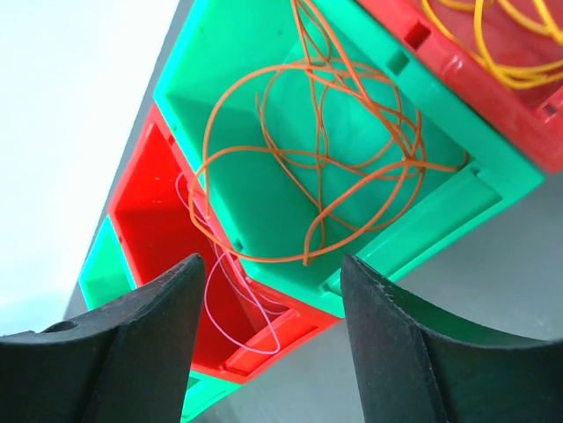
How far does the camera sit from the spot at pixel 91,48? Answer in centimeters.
roughly 36.6 centimeters

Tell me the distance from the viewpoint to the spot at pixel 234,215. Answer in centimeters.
roughly 18.5 centimeters

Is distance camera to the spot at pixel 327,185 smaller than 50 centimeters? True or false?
true

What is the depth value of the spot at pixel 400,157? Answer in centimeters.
roughly 19.7 centimeters

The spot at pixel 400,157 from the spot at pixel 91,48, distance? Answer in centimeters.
roughly 35.3 centimeters

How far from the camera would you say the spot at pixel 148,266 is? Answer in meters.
roughly 0.276 meters

